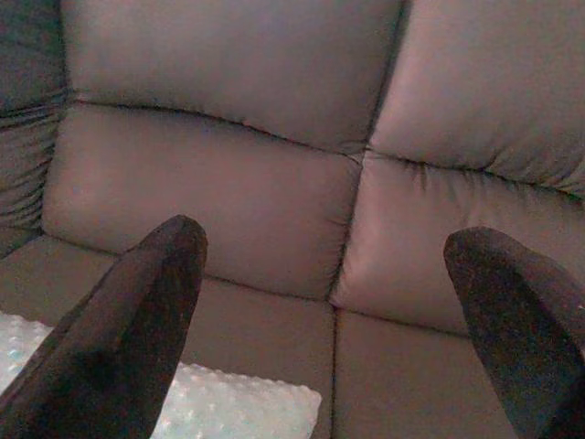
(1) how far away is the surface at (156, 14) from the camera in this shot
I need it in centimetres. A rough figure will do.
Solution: approx. 50 cm
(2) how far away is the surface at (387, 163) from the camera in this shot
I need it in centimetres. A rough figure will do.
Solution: approx. 60 cm
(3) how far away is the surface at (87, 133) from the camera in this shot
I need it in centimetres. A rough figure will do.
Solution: approx. 59 cm
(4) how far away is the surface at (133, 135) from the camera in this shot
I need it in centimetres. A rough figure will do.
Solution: approx. 59 cm
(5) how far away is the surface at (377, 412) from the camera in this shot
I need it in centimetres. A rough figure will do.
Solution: approx. 46 cm
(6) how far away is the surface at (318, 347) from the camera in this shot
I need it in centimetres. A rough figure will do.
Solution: approx. 55 cm
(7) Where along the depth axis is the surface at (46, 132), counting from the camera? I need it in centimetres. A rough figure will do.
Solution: approx. 61 cm
